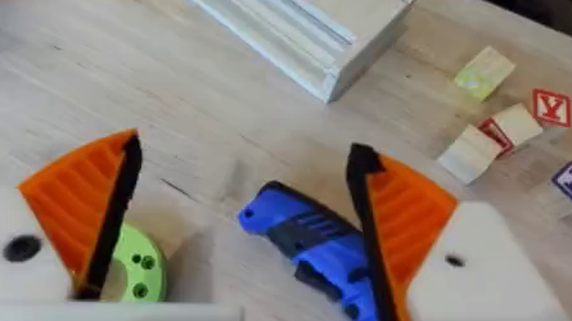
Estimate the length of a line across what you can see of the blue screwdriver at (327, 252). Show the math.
Real size: about 5.2 cm
Edge pixels: (304, 283), (349, 224)
Size in the image = sqrt((349 - 304)^2 + (283 - 224)^2) = 74 px
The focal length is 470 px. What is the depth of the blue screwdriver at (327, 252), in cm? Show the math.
Depth = focal length * real size / size in the image = 470 * 5.2 / 74 = 33.0 cm
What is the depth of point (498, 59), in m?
0.40
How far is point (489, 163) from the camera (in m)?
0.35
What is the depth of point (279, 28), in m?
0.41
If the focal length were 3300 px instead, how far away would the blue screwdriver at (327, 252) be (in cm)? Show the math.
Depth = focal length * real size / size in the image = 3300 * 5.2 / 74 = 231.9 cm
